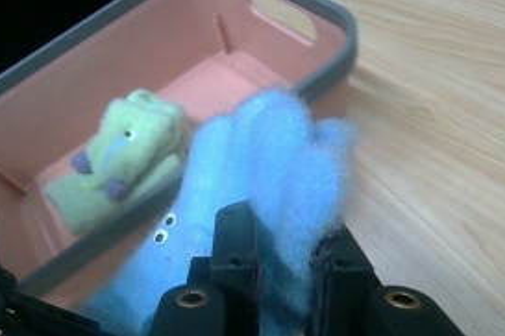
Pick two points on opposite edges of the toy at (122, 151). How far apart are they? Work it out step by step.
Real size ~ 11.4 cm
Endpoints: (53, 202), (182, 109)
Apparent size = sqrt((182 - 53)**2 + (202 - 109)**2) = 159 px
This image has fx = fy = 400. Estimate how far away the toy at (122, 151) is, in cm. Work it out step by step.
Depth = focal length * real size / apparent size = 400 * 11.4 / 159 = 28.7 cm
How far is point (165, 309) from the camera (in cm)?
6.7
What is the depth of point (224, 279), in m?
0.074
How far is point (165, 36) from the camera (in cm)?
34.7
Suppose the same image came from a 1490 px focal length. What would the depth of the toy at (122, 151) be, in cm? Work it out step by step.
Depth = focal length * real size / apparent size = 1490 * 11.4 / 159 = 106.8 cm
